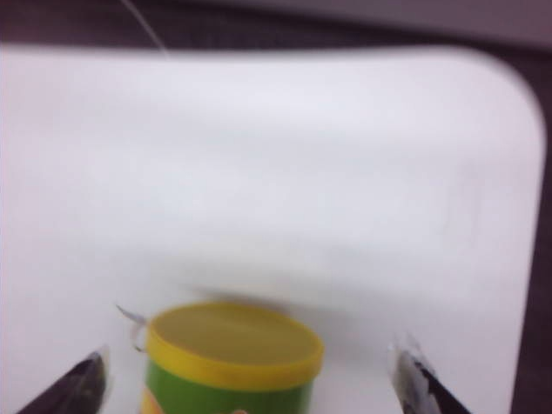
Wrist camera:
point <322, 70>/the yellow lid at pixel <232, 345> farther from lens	point <322, 70>
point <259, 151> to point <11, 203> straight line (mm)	137
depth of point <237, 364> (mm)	133
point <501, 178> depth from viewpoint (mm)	194
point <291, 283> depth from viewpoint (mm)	202
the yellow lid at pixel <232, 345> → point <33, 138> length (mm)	161
